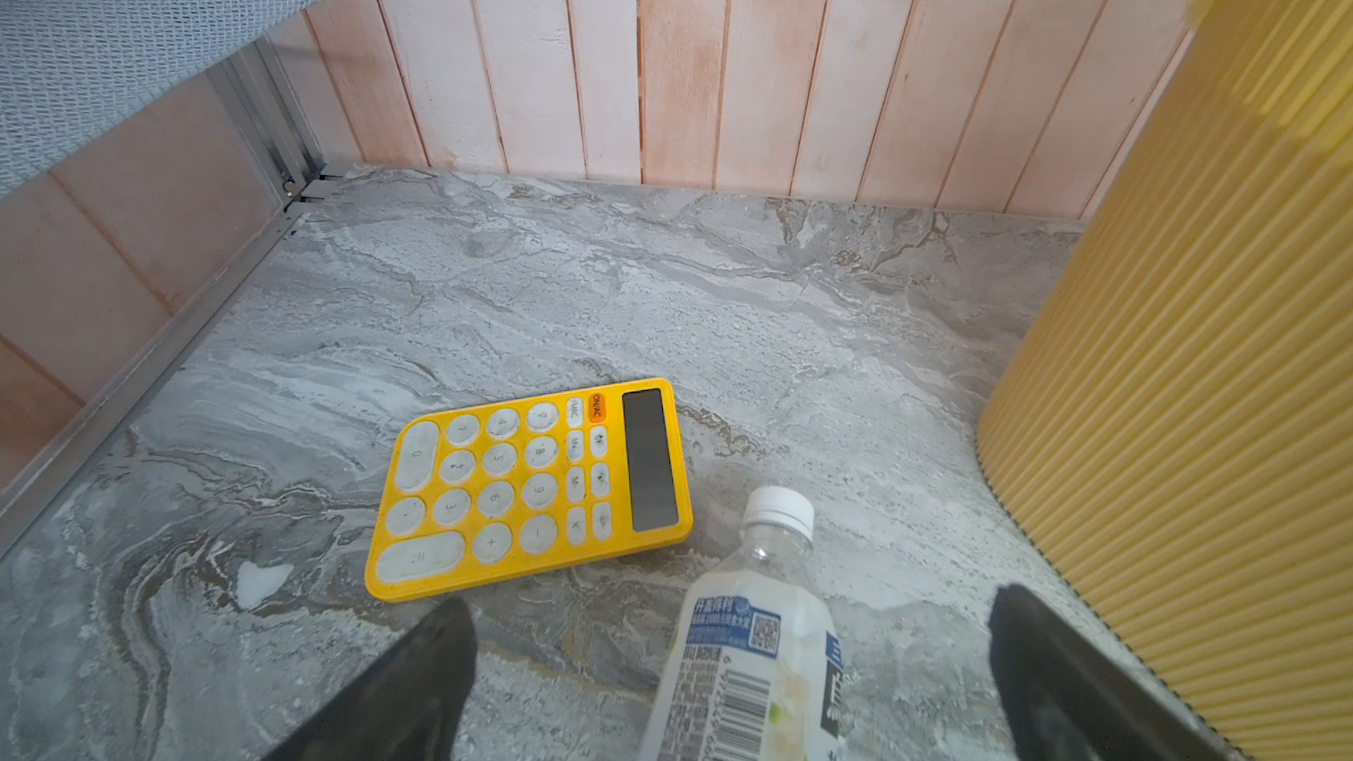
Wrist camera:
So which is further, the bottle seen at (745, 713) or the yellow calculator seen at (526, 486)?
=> I'd go with the yellow calculator.
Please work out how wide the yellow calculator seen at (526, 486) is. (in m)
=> 0.083 m wide.
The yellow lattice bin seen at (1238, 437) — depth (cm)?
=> Close to 16.7 cm.
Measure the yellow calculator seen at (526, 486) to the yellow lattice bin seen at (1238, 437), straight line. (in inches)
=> About 10.7 in apart.
